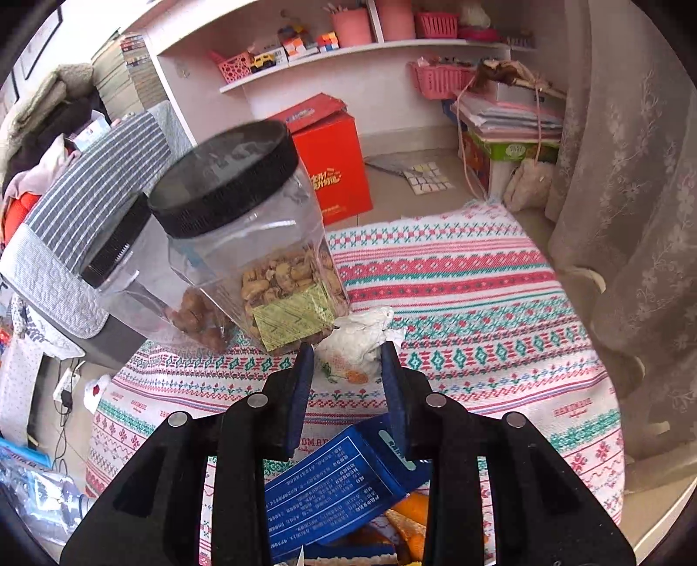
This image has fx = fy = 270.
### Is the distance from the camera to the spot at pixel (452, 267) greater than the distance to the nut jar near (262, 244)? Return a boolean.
True

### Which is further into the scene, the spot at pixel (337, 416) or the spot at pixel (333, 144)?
The spot at pixel (333, 144).

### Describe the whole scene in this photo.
A black two-fingered gripper holds a crumpled white tissue or wrapper above a table covered with a red, green and white patterned cloth. Clear jars with black lids and a blue package are on the table. Behind it are a red box, shelves with pink baskets, and a pale curtain on the right.

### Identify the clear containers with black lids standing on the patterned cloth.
They are clear jars holding what look like nuts or similar snacks.

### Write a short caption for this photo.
A black gripper picks up a crumpled white scrap over a table with a colourful patterned cloth.

